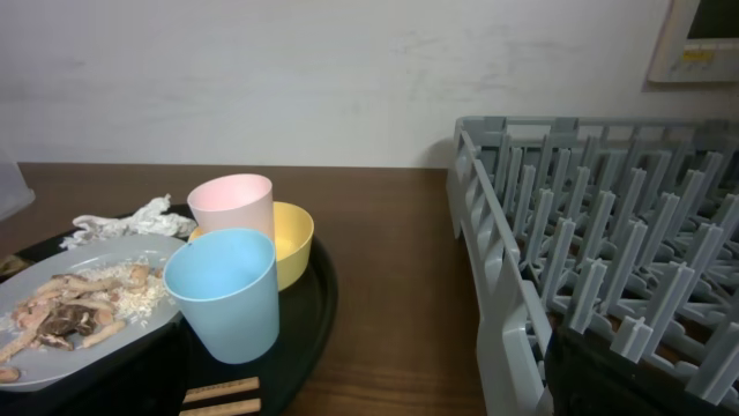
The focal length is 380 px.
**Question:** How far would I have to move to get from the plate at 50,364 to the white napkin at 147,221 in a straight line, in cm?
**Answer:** ~18.0 cm.

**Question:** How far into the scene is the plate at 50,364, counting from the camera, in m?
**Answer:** ~0.288 m.

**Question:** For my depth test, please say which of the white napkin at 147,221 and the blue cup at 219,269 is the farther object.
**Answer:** The white napkin.

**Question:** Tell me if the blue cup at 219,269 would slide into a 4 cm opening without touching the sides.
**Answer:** No.

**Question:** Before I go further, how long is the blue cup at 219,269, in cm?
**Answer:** ~10.0 cm.

